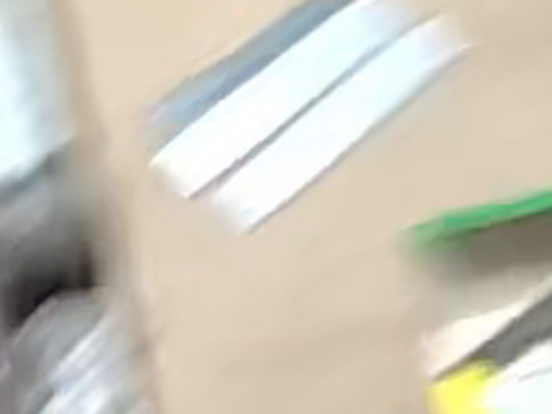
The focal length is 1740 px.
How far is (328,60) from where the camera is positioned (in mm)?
741

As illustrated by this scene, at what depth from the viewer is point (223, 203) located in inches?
28.39

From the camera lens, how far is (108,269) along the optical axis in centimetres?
72.3

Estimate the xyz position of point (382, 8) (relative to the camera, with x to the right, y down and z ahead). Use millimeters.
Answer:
(45, -85, 746)

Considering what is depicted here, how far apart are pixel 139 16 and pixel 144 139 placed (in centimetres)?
6.2

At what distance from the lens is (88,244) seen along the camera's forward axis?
2.385 ft

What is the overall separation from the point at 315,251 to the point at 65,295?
0.343 feet

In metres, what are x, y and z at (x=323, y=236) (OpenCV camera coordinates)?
(0.019, 0.012, 0.709)

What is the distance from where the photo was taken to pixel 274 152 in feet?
2.378

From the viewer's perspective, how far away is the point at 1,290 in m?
0.700

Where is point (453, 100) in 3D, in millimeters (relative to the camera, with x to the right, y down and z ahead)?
(74, -44, 720)

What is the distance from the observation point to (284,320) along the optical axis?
0.700 meters

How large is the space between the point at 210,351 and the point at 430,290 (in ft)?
0.303

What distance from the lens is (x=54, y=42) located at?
788mm

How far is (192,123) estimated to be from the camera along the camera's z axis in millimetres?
734
